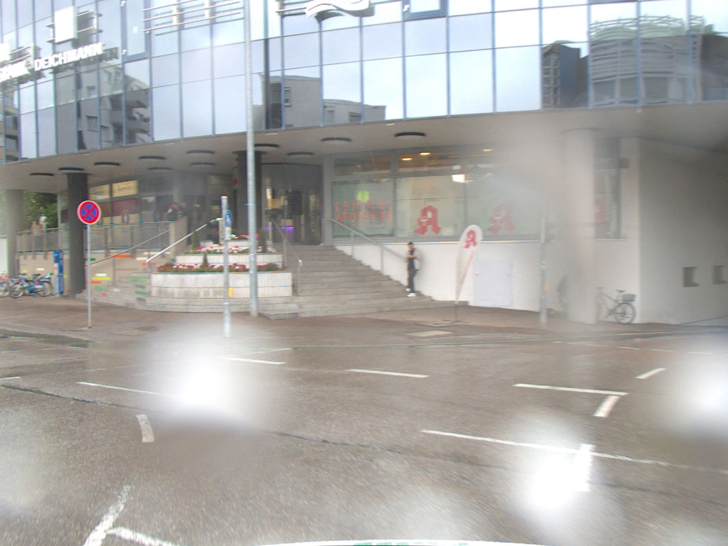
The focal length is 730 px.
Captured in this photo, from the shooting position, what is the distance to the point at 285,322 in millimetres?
20394

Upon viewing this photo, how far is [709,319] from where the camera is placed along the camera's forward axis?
2674 centimetres

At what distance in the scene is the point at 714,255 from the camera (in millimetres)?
27044

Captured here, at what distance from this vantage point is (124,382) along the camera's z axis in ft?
35.5

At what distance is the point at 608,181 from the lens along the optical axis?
77.2ft

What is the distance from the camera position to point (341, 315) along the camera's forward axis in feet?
71.9

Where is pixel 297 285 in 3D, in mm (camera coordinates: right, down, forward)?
(-2098, 379, 23163)

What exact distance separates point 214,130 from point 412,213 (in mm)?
7259

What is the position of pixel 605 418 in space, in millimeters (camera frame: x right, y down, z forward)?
(2560, 1469, 7764)

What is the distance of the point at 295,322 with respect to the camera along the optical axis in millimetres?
20426

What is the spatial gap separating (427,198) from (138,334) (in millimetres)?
10745

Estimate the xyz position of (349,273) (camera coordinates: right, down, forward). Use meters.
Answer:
(-0.48, 0.01, 24.63)

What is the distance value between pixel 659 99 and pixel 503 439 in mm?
14310

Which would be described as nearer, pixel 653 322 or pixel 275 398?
pixel 275 398

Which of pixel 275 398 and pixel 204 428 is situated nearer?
pixel 204 428

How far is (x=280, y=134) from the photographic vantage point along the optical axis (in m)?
21.3

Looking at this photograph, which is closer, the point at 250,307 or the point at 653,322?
the point at 250,307

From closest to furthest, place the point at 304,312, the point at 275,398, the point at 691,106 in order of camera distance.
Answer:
the point at 275,398, the point at 691,106, the point at 304,312

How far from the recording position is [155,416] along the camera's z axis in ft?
27.1

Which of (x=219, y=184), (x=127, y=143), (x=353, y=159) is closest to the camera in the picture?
(x=127, y=143)

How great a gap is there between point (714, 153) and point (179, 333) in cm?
2027

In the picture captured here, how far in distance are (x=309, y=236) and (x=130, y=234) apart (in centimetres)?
704

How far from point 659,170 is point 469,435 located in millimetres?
19725
